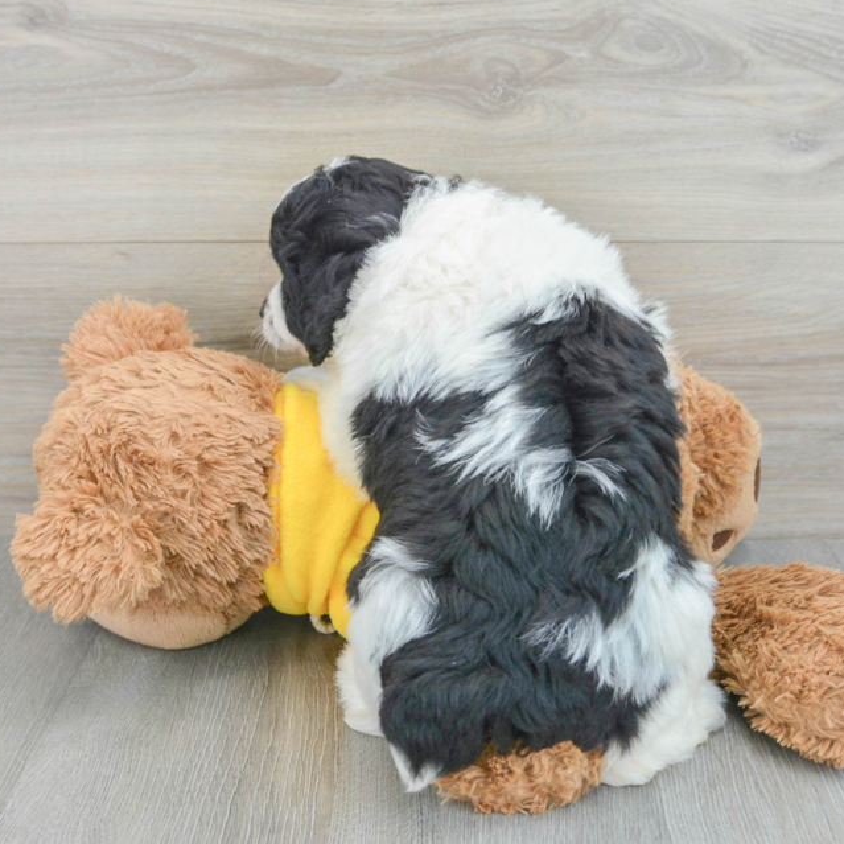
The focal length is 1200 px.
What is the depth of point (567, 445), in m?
0.52
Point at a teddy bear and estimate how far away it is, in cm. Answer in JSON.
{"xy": [289, 535], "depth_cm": 60.1}
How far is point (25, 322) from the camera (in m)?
0.70
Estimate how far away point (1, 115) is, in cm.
65.7
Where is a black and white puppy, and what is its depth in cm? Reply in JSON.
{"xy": [495, 474], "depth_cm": 51.0}
